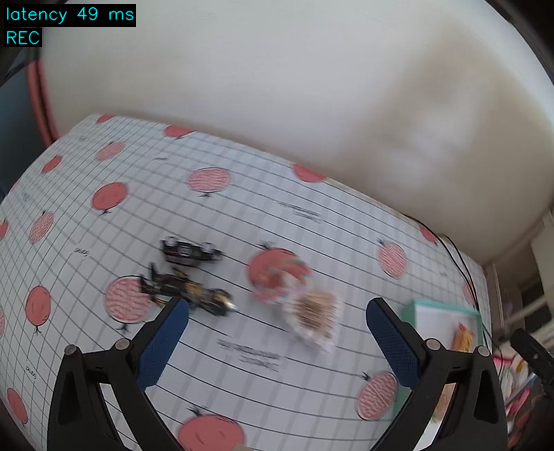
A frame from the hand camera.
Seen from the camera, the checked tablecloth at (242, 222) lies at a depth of 29.0 cm.
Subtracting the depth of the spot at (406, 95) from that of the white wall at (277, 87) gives 7.8 cm.
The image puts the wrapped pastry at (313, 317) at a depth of 20.6 cm.
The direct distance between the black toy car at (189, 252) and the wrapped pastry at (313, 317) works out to 14.9 cm.
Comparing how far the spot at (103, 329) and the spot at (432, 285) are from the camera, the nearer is the spot at (103, 329).
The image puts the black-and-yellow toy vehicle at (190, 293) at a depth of 19.4 cm.
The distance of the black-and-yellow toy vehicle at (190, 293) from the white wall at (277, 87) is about 39.1 cm.
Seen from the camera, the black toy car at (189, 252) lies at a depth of 21.8 cm.
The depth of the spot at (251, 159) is 36.6 cm.
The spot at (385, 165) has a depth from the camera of 39.1 cm.
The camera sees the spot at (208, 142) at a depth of 37.4 cm.
